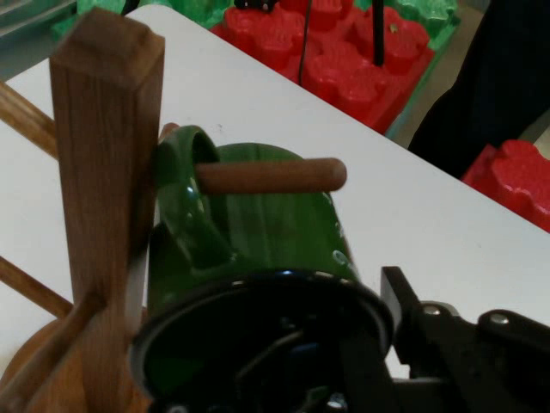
the peg depth (inches) = 5
